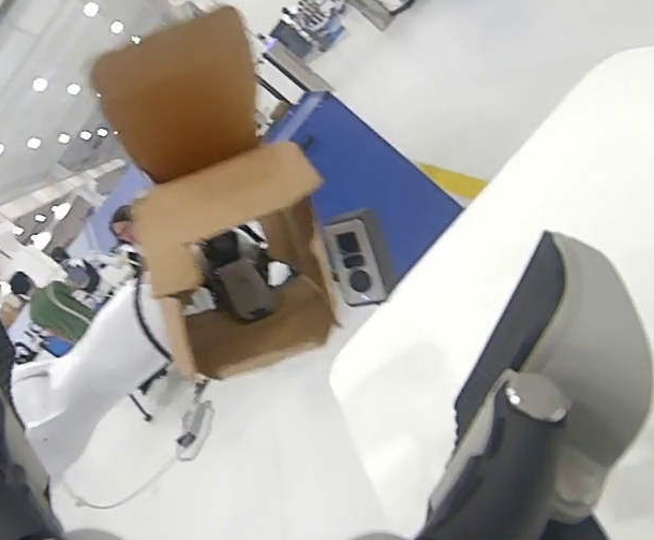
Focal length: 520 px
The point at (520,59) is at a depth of 2.98 m.
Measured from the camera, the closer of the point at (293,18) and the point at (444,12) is the point at (444,12).
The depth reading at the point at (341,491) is 1.76 m.
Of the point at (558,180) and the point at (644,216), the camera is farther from the point at (558,180).
